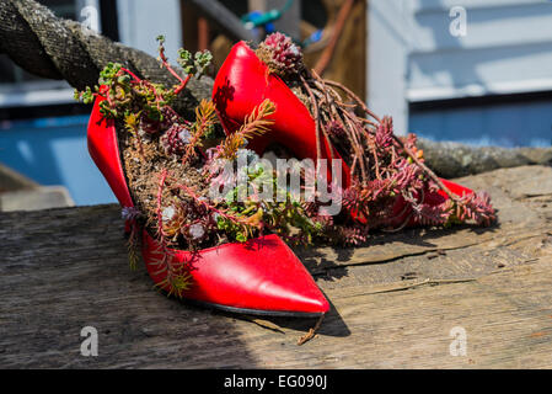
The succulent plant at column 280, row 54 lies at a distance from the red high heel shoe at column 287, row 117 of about 52 mm.
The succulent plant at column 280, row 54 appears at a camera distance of 687 mm.
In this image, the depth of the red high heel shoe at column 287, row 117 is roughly 691 mm.
